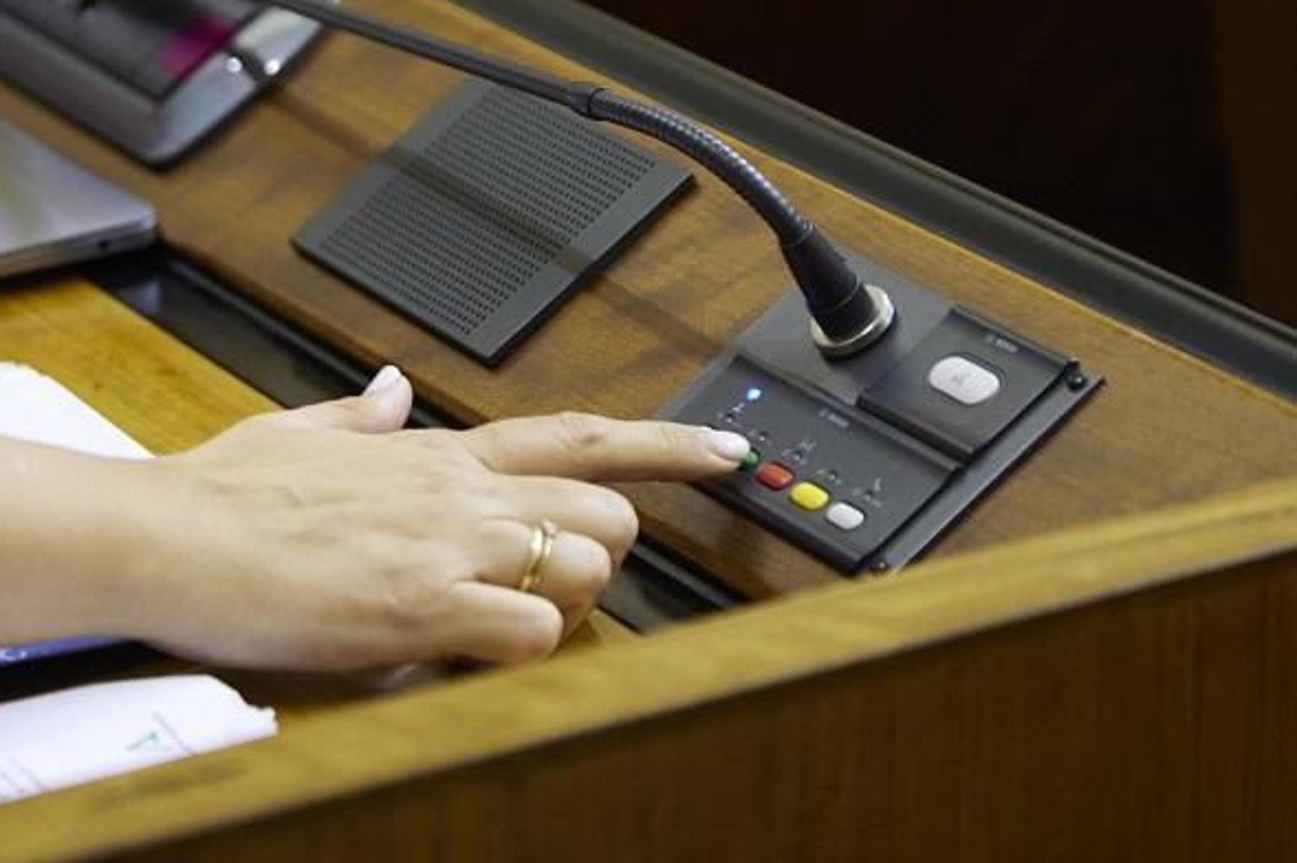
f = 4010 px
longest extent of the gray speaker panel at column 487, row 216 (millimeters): 120
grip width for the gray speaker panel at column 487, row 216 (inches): 3.2
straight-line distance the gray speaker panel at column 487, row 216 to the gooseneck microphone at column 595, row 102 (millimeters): 80
